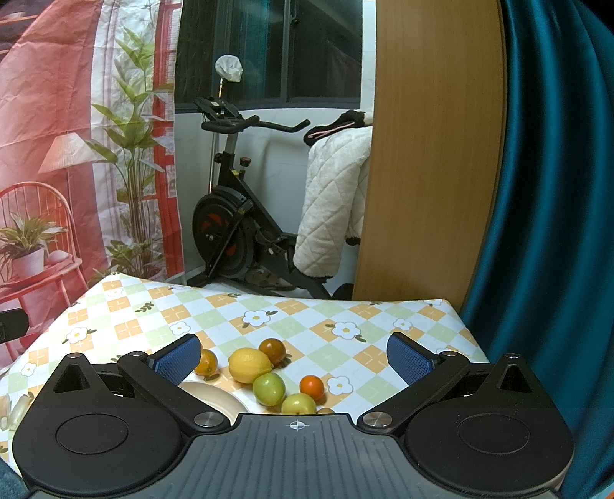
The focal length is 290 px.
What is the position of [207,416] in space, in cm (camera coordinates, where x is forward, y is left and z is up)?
(5.8, 2.0, -3.4)

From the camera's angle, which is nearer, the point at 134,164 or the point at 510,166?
the point at 510,166

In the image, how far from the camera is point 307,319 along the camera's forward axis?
572mm

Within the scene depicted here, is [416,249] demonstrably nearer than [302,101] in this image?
Yes

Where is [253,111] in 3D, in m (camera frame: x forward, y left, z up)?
(1.444, 0.238, 0.889)

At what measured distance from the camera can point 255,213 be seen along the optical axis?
132.2 cm

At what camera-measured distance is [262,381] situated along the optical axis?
0.373 meters

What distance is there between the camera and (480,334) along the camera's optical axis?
567mm

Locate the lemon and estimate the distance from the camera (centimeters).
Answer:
[250,364], 39.4 centimeters

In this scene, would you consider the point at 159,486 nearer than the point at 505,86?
Yes

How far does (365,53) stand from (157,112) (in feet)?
3.078

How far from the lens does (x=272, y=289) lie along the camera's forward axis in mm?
1573

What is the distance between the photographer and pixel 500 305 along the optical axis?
507mm

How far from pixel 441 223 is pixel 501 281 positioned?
7.66 inches

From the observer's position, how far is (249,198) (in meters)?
1.314

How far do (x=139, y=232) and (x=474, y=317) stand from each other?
4.034 ft

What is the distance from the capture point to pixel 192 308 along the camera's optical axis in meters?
0.586

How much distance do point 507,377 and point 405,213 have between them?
627 mm
